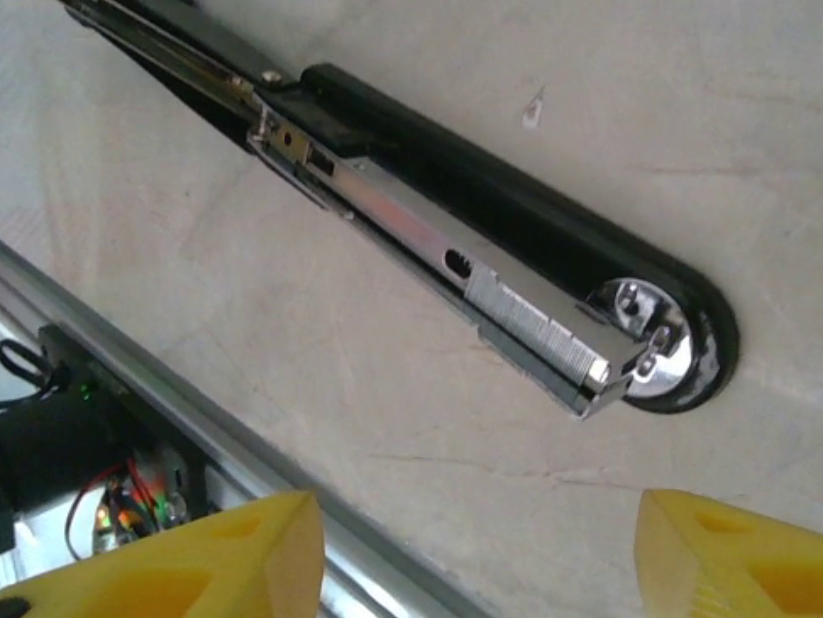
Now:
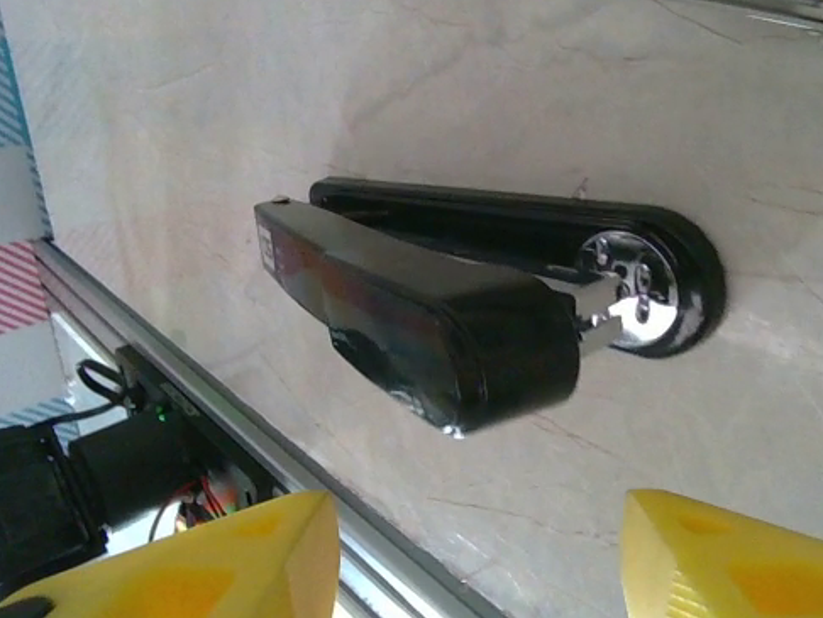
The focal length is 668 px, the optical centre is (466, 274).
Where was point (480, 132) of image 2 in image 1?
[434, 49]
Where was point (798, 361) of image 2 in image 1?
[755, 259]
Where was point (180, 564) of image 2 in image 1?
on the gripper
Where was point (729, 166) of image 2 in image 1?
[687, 59]
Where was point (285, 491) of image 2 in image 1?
[218, 468]
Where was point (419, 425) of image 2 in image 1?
[363, 376]
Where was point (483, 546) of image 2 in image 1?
[427, 502]
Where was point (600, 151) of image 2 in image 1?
[557, 56]
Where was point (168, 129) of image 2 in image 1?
[105, 80]
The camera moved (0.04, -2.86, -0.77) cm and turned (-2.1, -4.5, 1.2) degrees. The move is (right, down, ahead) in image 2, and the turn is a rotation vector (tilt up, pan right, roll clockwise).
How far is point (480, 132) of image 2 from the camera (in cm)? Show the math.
Match in image 1: (434, 49)
Lens distortion: small
With the camera's turn undone = (434, 49) rotated by (2.1, 4.5, -1.2) degrees = (481, 22)
Disparity in y = 22 - 132 = -110 px
Pixels from centre = 22 - 274 = -252 px
Depth = (focal length * move down - pixels from centre * move ahead) / disparity = (668 * (-2.86) - (-252) * (-0.77)) / (-110) = (-1910.48 - 194.04) / (-110) = -2104.52 / (-110) = 19.1 cm
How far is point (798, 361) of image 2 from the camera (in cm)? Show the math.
Match in image 1: (755, 259)
Lens distortion: small
With the camera's turn undone = (755, 259) rotated by (2.1, 4.5, -1.2) degrees = (820, 227)
Disparity in y = 227 - 361 = -134 px
Pixels from centre = 227 - 274 = -47 px
Depth = (focal length * move down - pixels from centre * move ahead) / disparity = (668 * (-2.86) - (-47) * (-0.77)) / (-134) = (-1910.48 - 36.19) / (-134) = -1946.67 / (-134) = 14.5 cm
